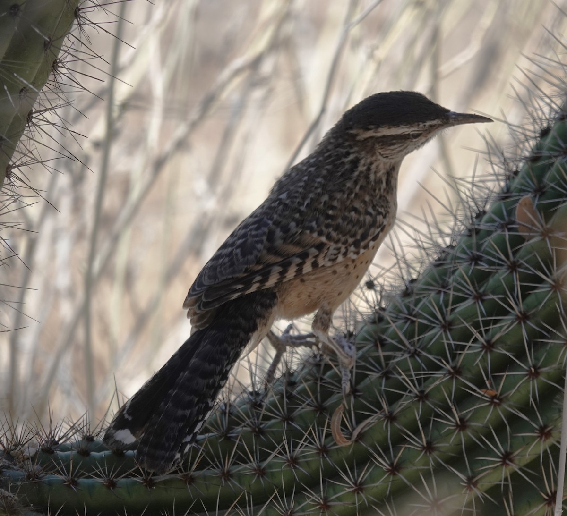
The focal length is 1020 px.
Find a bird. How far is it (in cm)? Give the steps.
Position in the image: (285, 269)
Edges: (138, 462), (424, 97)
Apparent span = sqrt((424 - 138)^2 + (462 - 97)^2) = 464 px
Real span: about 17.5 cm
Depth = focal length * real span / apparent span = 1020 * 17.5 / 464 = 38.5 cm
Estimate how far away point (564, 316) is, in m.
0.314
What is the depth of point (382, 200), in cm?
40.4
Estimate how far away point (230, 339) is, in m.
0.363
